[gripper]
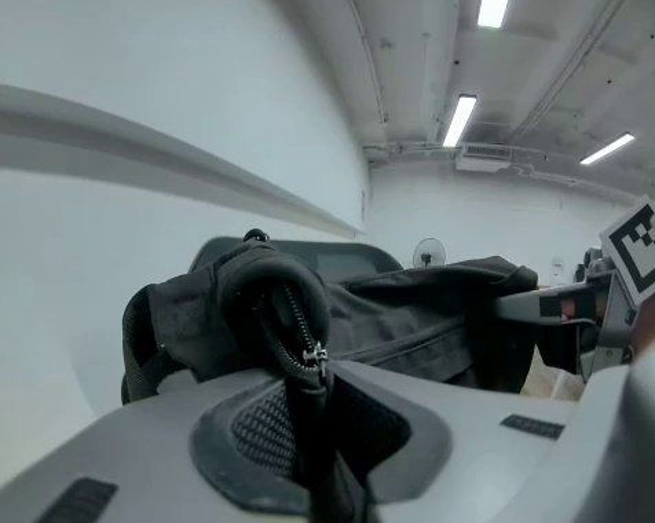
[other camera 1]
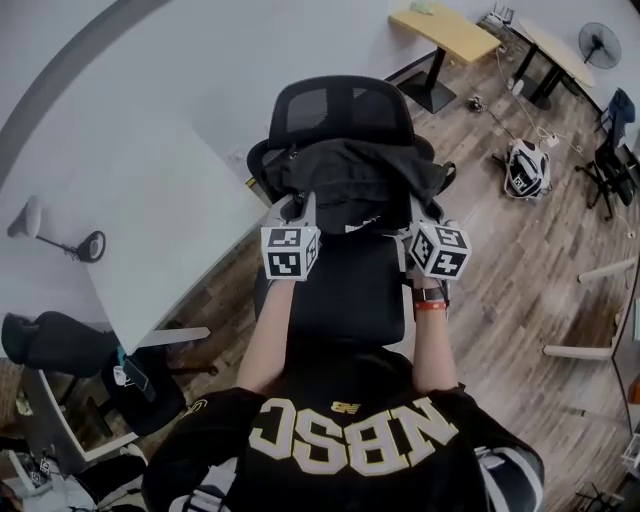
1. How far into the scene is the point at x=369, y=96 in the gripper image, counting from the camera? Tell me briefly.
Close to 7.0 feet.
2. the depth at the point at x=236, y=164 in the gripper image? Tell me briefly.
The point at x=236, y=164 in the gripper image sits about 2.6 feet away.
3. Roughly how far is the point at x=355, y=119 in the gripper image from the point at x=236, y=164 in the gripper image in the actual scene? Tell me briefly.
About 8.4 feet apart.
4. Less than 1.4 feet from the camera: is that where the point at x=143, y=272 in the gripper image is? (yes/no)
no
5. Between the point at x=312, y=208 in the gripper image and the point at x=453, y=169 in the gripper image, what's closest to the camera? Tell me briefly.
Closer: the point at x=312, y=208 in the gripper image
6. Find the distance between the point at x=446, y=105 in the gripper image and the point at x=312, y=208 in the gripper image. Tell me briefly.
I get 8.6 feet.
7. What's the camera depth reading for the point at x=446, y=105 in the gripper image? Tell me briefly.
I'd say 7.7 feet.
